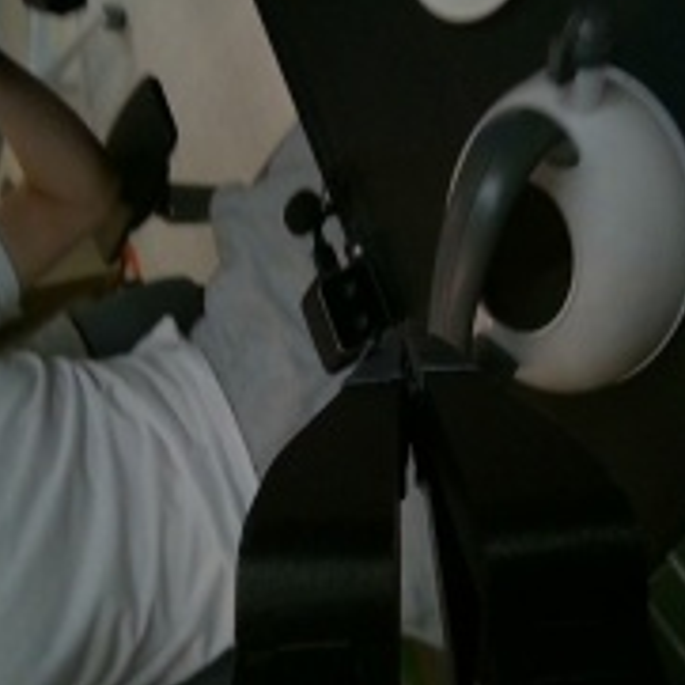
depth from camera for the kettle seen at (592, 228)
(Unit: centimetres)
24.5 centimetres.
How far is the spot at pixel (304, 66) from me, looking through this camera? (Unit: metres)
0.435 metres.
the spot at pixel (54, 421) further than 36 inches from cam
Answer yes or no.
No.
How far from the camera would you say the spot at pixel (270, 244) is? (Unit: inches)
26.2 inches.
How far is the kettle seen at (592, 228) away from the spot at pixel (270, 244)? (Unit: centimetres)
46.2 centimetres.
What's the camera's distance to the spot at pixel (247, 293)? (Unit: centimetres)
69.1 centimetres.
